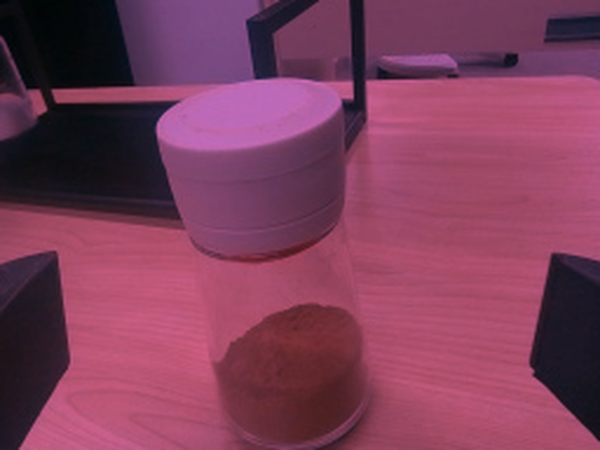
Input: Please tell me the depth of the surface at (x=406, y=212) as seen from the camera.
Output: Roughly 0.352 m
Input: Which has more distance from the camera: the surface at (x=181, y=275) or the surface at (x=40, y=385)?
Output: The surface at (x=181, y=275)
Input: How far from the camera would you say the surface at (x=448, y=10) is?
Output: Roughly 1.573 m
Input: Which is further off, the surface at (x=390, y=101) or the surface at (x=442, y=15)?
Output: The surface at (x=442, y=15)
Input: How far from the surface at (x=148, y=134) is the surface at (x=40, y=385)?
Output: Roughly 0.471 m
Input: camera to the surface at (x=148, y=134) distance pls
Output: Roughly 0.521 m
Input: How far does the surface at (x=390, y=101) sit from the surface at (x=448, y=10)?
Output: Roughly 1.208 m
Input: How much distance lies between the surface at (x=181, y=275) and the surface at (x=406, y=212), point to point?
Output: Roughly 0.155 m
